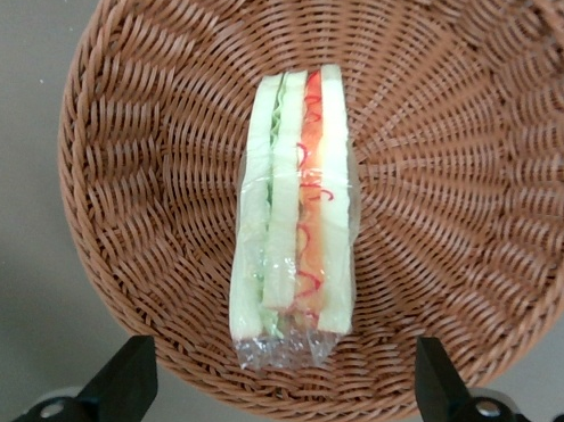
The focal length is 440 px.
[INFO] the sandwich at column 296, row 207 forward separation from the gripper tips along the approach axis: 3.6 cm
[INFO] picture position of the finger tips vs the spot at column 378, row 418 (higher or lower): higher
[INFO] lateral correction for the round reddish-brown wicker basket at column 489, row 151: right: 11.4 cm
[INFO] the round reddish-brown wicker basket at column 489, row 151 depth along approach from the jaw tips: 11.6 cm
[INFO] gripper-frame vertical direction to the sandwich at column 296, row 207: up
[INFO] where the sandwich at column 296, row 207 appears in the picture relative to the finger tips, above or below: above
